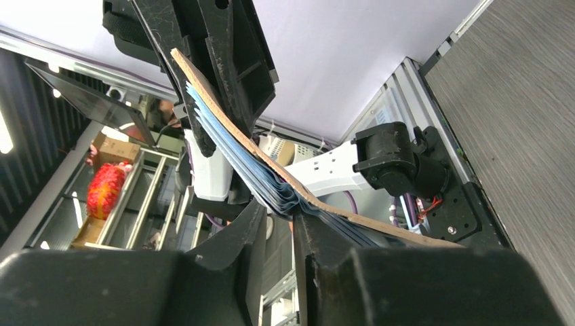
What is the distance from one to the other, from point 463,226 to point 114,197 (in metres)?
3.933

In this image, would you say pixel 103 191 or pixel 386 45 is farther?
pixel 103 191

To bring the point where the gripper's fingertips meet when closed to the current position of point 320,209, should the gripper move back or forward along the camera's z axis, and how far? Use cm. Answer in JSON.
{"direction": "back", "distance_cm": 3.4}

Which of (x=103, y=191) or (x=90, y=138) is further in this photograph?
(x=90, y=138)

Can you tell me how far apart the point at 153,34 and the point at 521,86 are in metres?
0.438

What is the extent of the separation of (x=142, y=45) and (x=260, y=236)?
0.240 meters

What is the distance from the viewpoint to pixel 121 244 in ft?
11.512

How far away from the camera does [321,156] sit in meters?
0.446

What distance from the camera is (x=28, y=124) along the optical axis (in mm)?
3066

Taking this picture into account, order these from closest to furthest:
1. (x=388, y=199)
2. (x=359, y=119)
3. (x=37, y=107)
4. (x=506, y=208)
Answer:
(x=506, y=208)
(x=388, y=199)
(x=359, y=119)
(x=37, y=107)

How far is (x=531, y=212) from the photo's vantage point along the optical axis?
1.061ft

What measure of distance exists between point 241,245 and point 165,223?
3984 millimetres

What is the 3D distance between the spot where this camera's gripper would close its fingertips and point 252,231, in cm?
5.5

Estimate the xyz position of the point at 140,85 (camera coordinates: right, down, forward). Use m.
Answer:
(-0.333, -0.187, 0.674)

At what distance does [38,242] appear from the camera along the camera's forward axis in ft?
11.075

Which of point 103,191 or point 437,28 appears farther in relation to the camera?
point 103,191

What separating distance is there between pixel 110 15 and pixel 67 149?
4562 millimetres

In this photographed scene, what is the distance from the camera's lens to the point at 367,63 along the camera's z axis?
2.135 feet

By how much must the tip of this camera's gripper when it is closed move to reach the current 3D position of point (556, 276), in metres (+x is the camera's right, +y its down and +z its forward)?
(0.273, 0.091, 0.139)

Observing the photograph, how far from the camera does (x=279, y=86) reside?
698 mm

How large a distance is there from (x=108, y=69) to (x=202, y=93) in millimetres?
676

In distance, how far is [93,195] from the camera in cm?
342.4

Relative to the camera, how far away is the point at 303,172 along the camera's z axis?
45.8 cm

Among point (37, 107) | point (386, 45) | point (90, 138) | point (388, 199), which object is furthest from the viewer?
point (90, 138)

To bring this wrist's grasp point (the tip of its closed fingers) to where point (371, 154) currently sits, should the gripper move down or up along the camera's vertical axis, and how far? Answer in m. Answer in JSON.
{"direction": "up", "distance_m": 0.034}

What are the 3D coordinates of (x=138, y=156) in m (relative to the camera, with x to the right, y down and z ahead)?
(-2.004, -0.140, 4.031)

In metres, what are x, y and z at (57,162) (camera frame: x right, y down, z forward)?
(-2.940, -0.053, 3.776)
